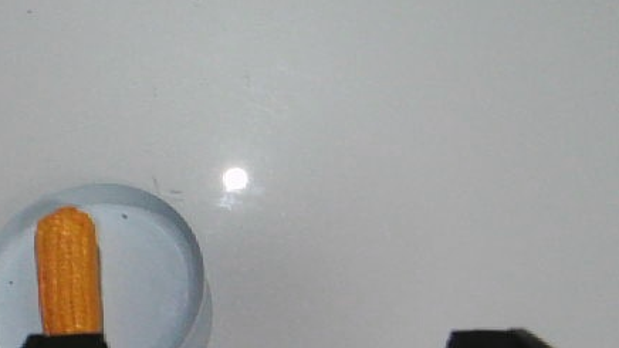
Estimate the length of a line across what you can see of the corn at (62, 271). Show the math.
True size ≈ 4.5 cm
Edge pixels: (37, 274), (99, 268)
Apparent size = √((99 - 37)² + (274 - 268)²) = 62 px
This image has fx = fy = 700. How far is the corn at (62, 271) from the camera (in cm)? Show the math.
Depth = focal length × true size / apparent size = 700 × 4.5 / 62 = 50.8 cm
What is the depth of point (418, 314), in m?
0.536
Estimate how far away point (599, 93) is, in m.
0.621
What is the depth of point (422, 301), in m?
0.541
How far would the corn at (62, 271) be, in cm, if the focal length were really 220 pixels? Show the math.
Depth = focal length × true size / apparent size = 220 × 4.5 / 62 = 16.0 cm
